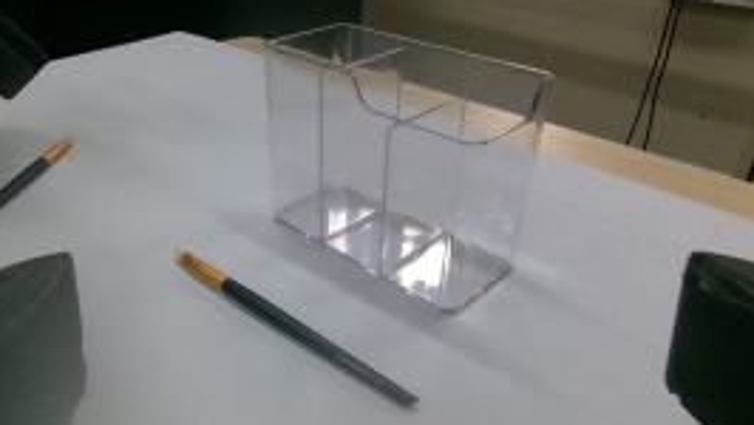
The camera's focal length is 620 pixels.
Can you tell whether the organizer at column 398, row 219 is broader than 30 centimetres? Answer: no
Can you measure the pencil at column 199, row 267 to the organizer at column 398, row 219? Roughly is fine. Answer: 10 centimetres
